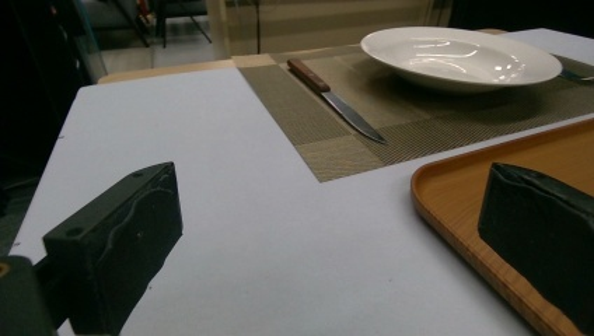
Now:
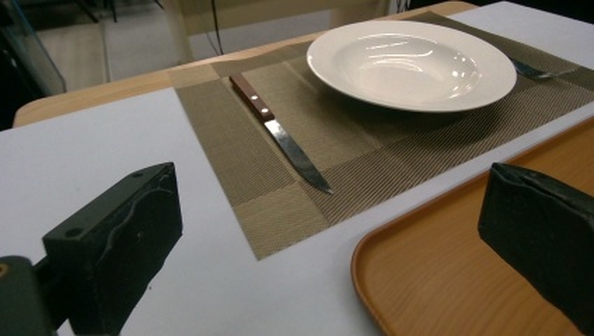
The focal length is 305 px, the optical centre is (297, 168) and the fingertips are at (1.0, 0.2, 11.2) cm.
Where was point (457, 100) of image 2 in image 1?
[503, 82]
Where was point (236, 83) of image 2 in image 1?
[294, 65]
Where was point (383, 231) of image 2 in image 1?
[439, 165]
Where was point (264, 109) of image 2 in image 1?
[321, 82]
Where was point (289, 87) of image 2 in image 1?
[340, 73]
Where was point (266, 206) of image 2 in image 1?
[326, 148]
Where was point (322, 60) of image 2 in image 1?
[375, 49]
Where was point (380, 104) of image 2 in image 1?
[430, 76]
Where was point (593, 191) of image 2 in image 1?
out of view
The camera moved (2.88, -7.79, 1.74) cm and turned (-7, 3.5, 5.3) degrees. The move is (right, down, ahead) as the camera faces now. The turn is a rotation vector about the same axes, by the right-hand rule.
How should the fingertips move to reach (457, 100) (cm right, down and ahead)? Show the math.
Match in image 1: (503, 82)
Lens distortion: small
Corrected for the turn = (503, 82) rotated by (7, -3.5, -5.3) degrees = (475, 26)
Parallax in y = 26 − 100 = -74 px
Pixels from centre = 26 − 168 = -142 px
Depth = (focal length × move down − pixels from centre × move ahead) ÷ parallax = (305 × (-7.79) − (-142) × 1.74) ÷ (-74) = (-2375.95 − (-247.08)) ÷ (-74) = -2128.87 ÷ (-74) = 28.8 cm
Right of the camera ≈ 15.3 cm
Down from the camera ≈ -6.5 cm
From the fingertips = (right, down, depth) − fingertips = (15.3, -6.5, 28.8) − (1.0, 0.2, 11.2) = (14.3, -6.7, 17.6) cm
Is that point where the fingertips would close? no
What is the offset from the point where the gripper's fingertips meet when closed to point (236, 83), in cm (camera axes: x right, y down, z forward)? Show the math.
Match in image 1: (294, 65)
Lens distortion: small
Corrected for the turn = (294, 65) rotated by (7, -3.5, -5.3) degrees = (263, 23)
Parallax in y = 23 − 83 = -60 px
Pixels from centre = 23 − 168 = -145 px
Depth = (focal length × move down − pixels from centre × move ahead) ÷ parallax = (305 × (-7.79) − (-145) × 1.74) ÷ (-60) = (-2375.95 − (-252.3)) ÷ (-60) = -2123.65 ÷ (-60) = 35.4 cm
Right of the camera = (x − centre x) × depth ÷ focal length = (236 − 297) × 35.4 ÷ 305 = -7.1 cm
Down from the camera = (y − centre y) × depth ÷ focal length = (83 − 168) × 35.4 ÷ 305 = -9.9 cm
From the fingertips = (right, down, depth) − fingertips = (-7.1, -9.9, 35.4) − (1.0, 0.2, 11.2) = (-8.1, -10.1, 24.2) cm
Is that point where the fingertips would close? no
